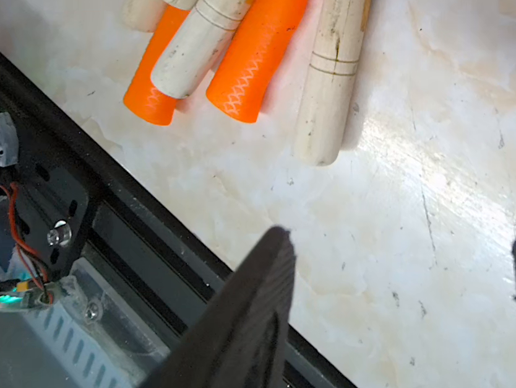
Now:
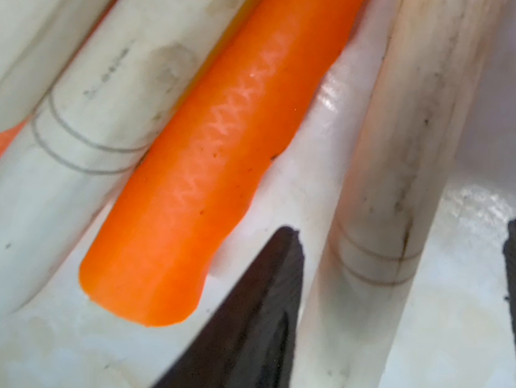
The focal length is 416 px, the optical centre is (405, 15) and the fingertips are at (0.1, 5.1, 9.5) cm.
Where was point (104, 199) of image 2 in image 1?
[220, 42]
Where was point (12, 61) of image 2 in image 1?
out of view
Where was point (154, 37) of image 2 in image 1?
out of view
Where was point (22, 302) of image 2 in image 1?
[185, 91]
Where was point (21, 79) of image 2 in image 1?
out of view
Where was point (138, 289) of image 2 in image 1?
[234, 99]
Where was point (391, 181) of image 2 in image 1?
[328, 19]
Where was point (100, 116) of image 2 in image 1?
out of view
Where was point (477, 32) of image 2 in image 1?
out of view
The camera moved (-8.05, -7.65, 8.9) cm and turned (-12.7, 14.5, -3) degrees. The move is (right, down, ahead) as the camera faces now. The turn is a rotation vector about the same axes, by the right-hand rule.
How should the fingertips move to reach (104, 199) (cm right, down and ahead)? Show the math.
Match in image 1: (220, 42)
Lens distortion: small
Without the rotation = (220, 42) rotated by (12.7, -14.5, 3) degrees = (71, -69)
Parallax in y = -69 − 199 = -268 px
Pixels from centre = -69 − 15 = -84 px
Depth = (focal length × move down − pixels from centre × move ahead) / parallax = (416 × (-7.65) − (-84) × 8.9) / (-268) = (-3182.4 − (-747.6)) / (-268) = -2434.8 / (-268) = 9.1 cm
Right of the camera ≈ -6.6 cm
Down from the camera ≈ 3.8 cm
Offset = (right, down, depth) − fingertips = (-6.6, 3.8, 9.1) − (0.1, 5.1, 9.5) = (-6.7, -1.3, -0.4) cm
Between the fingers? no
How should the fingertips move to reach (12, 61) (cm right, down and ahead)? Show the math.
Match in image 1: out of view, so can't triangulate
Depth ≈ 8.0 cm
Right of the camera = (x − centre x) × depth / focal length = (12 − 405) × 8.0 / 416 = -7.6 cm
Down from the camera = (y − centre y) × depth / focal length = (61 − 15) × 8.0 / 416 = 0.9 cm
Offset = (right, down, depth) − fingertips = (-7.6, 0.9, 8.0) − (0.1, 5.1, 9.5) = (-7.7, -4.2, -1.5) cm
Between the fingers? no
